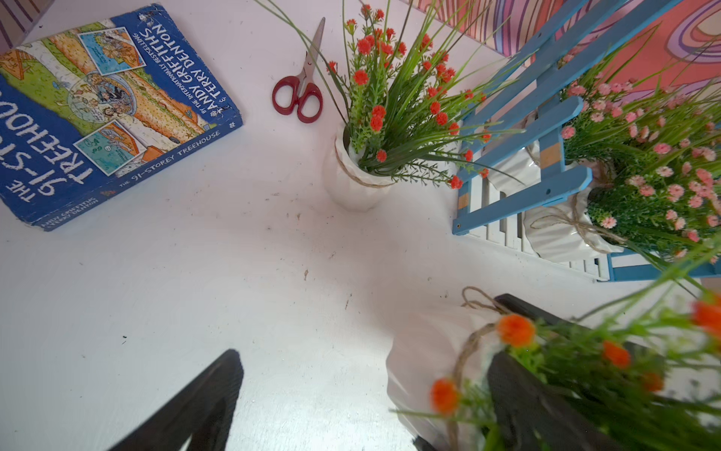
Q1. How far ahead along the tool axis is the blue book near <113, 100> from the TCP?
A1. Around 20.1 centimetres to go.

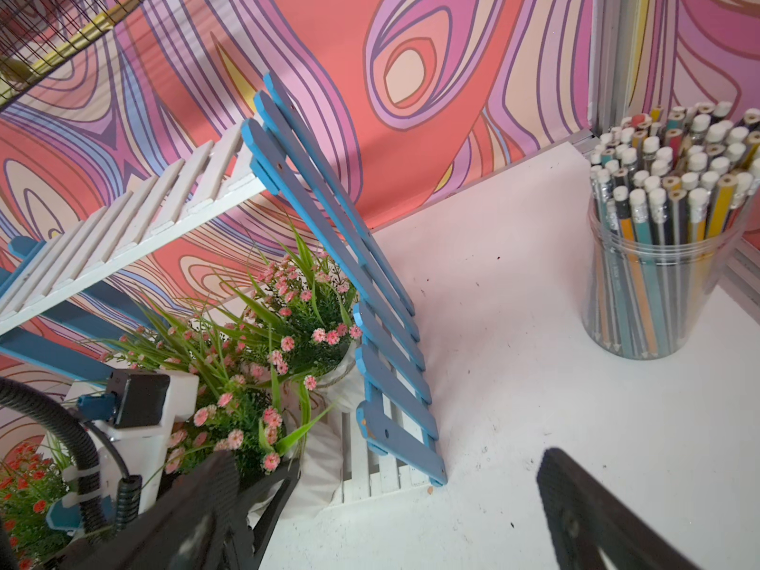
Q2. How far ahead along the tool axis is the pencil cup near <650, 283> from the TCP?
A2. Around 13.9 centimetres to go.

